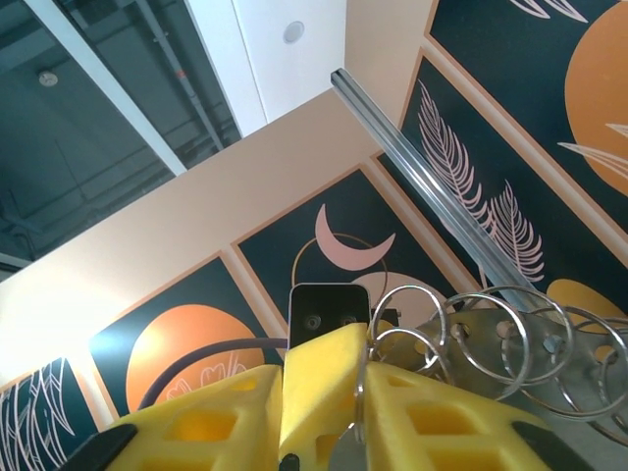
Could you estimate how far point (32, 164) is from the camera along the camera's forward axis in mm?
2730

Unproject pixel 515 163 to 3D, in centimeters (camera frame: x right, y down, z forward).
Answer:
(29.8, -11.3, 56.9)

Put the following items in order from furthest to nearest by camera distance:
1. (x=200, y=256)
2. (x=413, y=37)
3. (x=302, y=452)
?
(x=200, y=256) → (x=413, y=37) → (x=302, y=452)

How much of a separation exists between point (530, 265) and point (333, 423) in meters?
0.693

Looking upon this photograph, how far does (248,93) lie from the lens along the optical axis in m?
2.398

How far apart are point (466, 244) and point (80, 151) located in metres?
2.958

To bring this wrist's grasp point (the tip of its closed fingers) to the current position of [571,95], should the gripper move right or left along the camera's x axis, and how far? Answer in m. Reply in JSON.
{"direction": "right", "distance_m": 0.287}

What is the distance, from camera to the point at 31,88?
2277 millimetres

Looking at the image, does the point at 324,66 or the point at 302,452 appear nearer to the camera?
the point at 302,452

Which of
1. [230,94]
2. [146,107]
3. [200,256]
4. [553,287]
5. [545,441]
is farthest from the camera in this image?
[146,107]

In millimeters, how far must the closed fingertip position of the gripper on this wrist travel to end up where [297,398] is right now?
18

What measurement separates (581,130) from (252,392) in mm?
515

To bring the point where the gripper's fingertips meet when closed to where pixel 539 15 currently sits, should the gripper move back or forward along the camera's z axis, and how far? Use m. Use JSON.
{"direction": "forward", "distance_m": 0.318}

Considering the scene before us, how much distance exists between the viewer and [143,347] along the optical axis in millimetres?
742

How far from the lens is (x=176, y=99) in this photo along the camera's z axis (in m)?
2.691

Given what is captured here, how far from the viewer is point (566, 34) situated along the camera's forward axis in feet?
1.307

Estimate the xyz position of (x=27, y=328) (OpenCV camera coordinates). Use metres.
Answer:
(-0.570, 0.177, 0.765)

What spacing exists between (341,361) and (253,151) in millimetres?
799

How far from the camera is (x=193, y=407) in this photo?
0.231 feet

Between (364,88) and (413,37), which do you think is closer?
(413,37)

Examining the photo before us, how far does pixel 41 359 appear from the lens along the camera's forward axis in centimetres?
74.5

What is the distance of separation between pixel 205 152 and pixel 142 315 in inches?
96.27

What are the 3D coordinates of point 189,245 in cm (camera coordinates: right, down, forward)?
(-25.6, 1.3, 79.9)

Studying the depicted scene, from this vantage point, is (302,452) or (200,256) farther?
(200,256)

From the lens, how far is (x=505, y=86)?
1.657 feet

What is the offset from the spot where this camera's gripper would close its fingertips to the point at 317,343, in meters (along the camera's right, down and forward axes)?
(-0.001, -0.003, 0.022)

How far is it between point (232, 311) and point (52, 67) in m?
2.302
